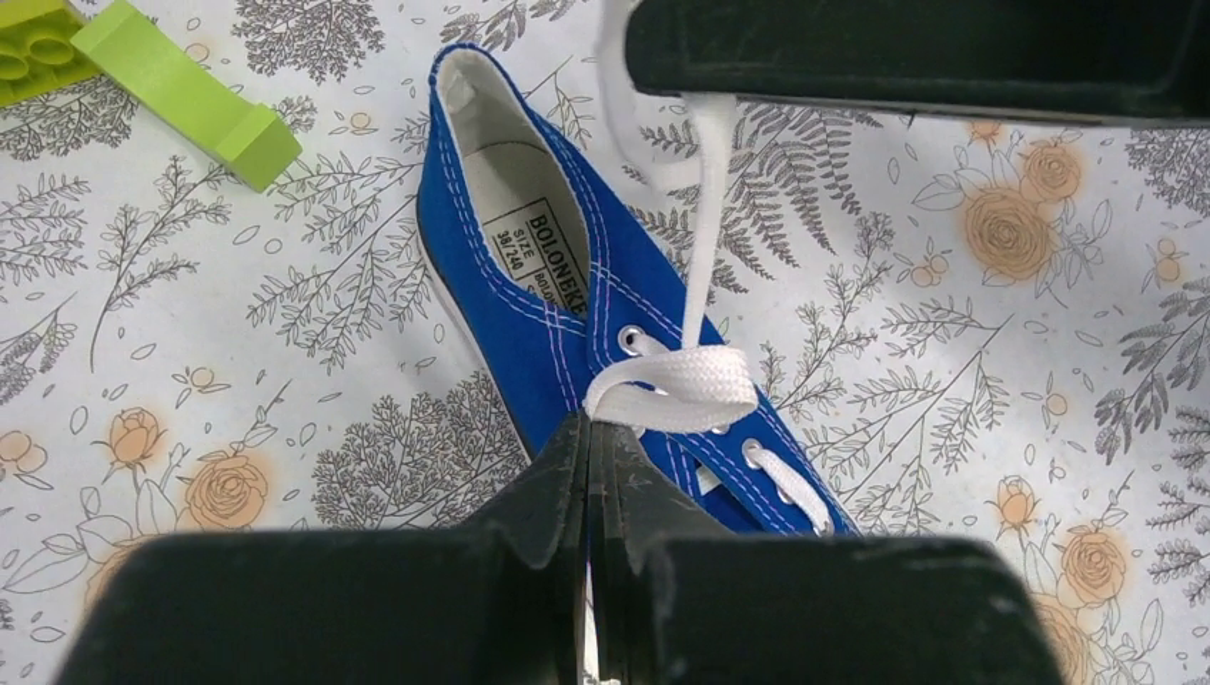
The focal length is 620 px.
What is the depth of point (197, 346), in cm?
22.6
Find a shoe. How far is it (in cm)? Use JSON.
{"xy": [557, 284], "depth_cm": 22.6}
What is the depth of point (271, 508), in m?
0.22
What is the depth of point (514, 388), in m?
0.20
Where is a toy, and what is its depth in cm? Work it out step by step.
Pixel: (237, 129)
Edge pixels: (166, 120), (204, 70)
Size in pixels = √((204 - 166)² + (120 - 70)²) = 63 px
Real size ≈ 2.4 cm
Depth = focal length · real size / size in pixels = 620 · 2.4 / 63 = 23.6 cm
